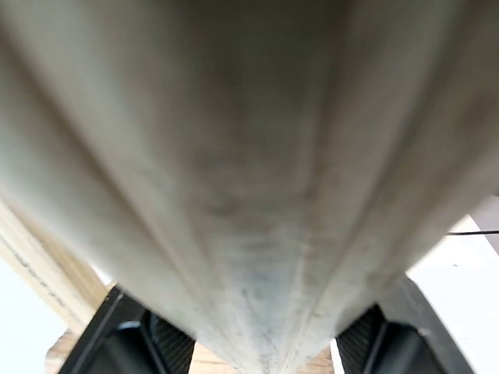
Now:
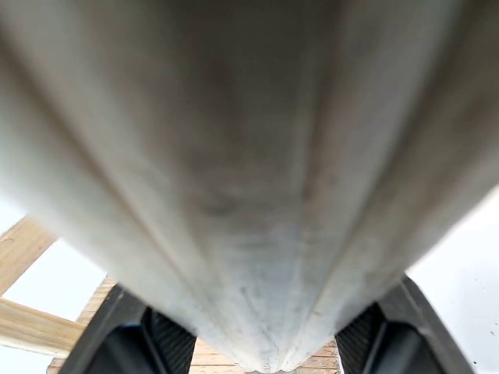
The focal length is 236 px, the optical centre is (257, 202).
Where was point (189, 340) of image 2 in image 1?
on the gripper
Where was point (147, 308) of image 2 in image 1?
on the gripper
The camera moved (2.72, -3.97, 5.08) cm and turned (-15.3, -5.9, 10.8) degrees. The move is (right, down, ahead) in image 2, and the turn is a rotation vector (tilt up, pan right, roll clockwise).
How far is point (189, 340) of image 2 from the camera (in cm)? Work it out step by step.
Match in image 1: it moves with the camera, so can't triangulate
Depth by eye ≈ 7.3 cm
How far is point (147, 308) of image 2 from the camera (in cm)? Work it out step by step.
Match in image 1: it moves with the camera, so can't triangulate
Depth by eye ≈ 5.5 cm
